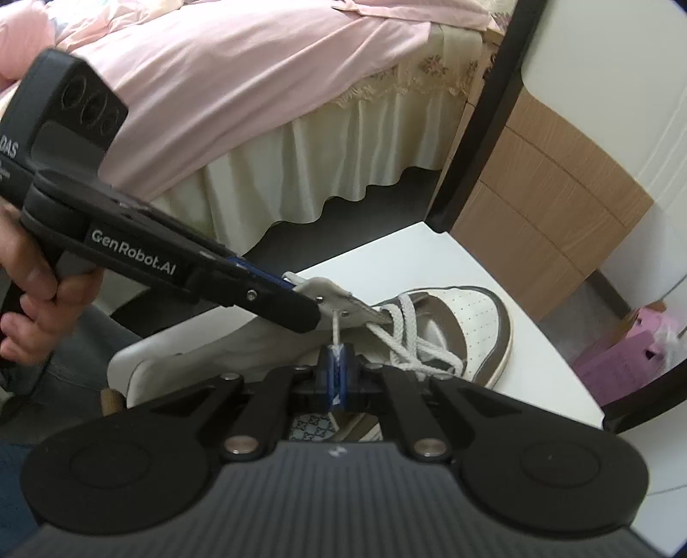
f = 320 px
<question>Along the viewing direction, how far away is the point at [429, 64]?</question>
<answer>Approximately 55.9 centimetres.</answer>
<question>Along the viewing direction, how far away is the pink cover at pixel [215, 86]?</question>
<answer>Approximately 35.5 centimetres.</answer>
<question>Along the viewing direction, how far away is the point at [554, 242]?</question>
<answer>Approximately 52.6 centimetres.</answer>
